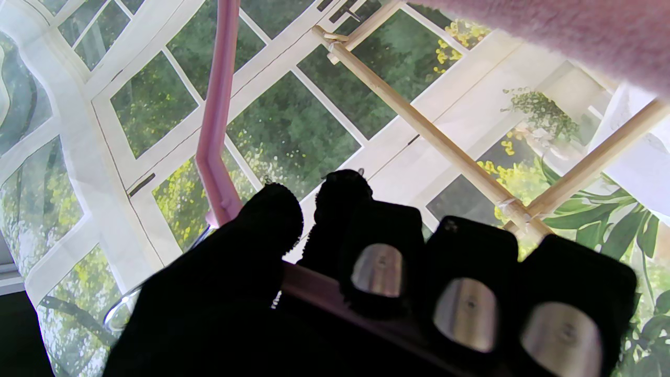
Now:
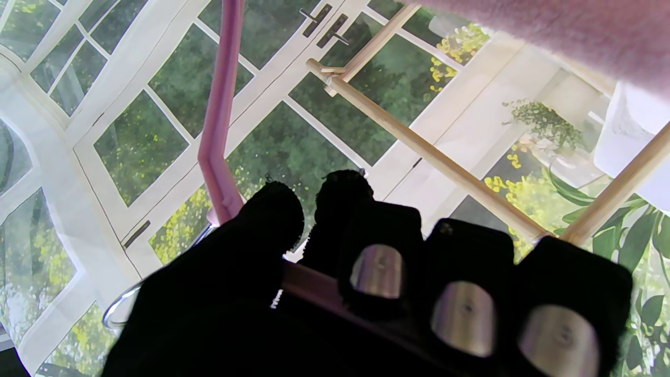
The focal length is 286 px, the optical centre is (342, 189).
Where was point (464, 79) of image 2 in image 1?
[468, 64]
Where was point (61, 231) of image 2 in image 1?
[73, 176]
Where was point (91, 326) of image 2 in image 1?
[92, 266]
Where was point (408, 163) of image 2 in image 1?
[403, 140]
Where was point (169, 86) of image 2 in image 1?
[186, 49]
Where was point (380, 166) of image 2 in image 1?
[376, 141]
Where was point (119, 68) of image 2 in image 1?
[141, 28]
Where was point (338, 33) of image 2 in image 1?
[351, 10]
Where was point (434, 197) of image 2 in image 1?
[427, 174]
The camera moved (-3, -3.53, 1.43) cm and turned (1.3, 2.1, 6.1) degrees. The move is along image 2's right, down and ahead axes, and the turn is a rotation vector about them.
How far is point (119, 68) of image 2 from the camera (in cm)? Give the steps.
Same point in image 1: (141, 28)
Lens distortion: small
With the camera's turn undone = (141, 28) rotated by (-1.3, -2.1, -6.1) degrees = (111, 55)
Disparity in y = 55 - 68 = -13 px
Pixels from centre = 55 - 189 = -134 px
Depth = (focal length × move down - pixels from centre × move ahead) / disparity = (286 × (-3.53) - (-134) × 1.43) / (-13) = (-1009.58 - (-191.62)) / (-13) = -817.96 / (-13) = 62.9 cm
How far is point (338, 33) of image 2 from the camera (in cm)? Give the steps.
Same point in image 1: (351, 10)
Lens distortion: small
With the camera's turn undone = (351, 10) rotated by (-1.3, -2.1, -6.1) degrees = (322, 19)
Disparity in x = 322 - 338 = -16 px
Pixels from centre = 322 - 342 = -20 px
Depth = (focal length × move right - pixels from centre × move ahead) / disparity = (286 × (-3) - (-20) × 1.43) / (-16) = (-858 - (-28.6)) / (-16) = -829.4 / (-16) = 51.8 cm
